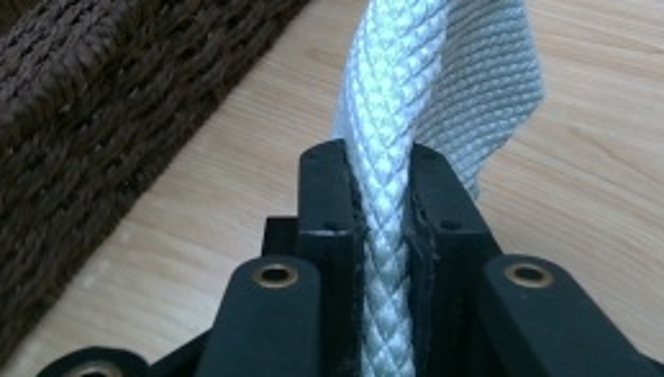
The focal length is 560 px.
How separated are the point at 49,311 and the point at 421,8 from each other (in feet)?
0.545

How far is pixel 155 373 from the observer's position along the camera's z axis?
0.206 feet

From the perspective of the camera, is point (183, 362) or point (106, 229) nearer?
point (183, 362)

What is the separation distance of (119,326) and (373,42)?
14.0 centimetres

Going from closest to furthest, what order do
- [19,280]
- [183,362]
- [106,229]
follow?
[183,362]
[19,280]
[106,229]

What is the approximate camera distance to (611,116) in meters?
0.220

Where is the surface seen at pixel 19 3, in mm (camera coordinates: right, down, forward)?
(-81, -48, 139)

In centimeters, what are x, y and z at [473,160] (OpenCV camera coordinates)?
(3.8, -0.8, 15.1)

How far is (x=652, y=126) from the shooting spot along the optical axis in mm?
216

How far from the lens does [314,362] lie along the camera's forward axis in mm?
58

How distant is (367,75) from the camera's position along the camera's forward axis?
96 millimetres

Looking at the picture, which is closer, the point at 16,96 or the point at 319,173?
the point at 319,173

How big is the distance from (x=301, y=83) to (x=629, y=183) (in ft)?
0.442

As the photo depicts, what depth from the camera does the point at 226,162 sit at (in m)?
0.222

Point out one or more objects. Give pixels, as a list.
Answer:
- pale cloth [444, 62]

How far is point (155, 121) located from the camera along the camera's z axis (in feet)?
0.673

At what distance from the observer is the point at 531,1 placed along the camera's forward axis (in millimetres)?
260

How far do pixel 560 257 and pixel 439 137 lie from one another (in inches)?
3.27
